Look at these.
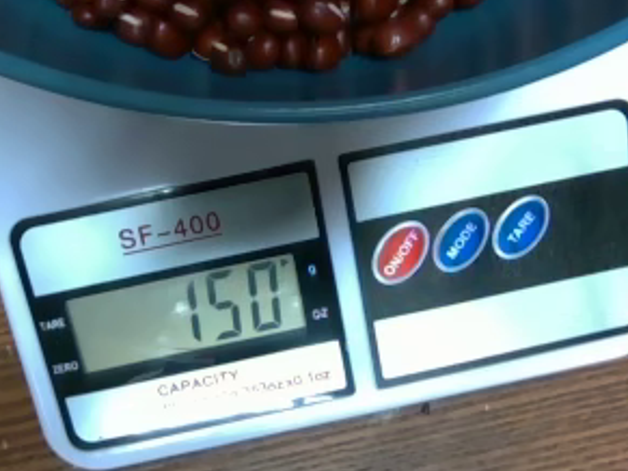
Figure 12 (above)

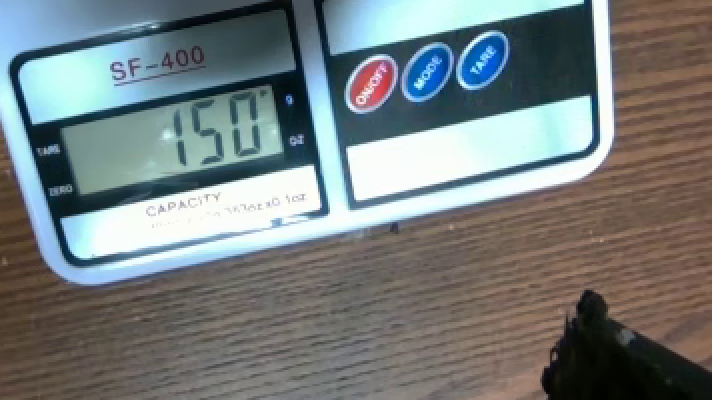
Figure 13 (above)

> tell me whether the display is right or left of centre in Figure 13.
left
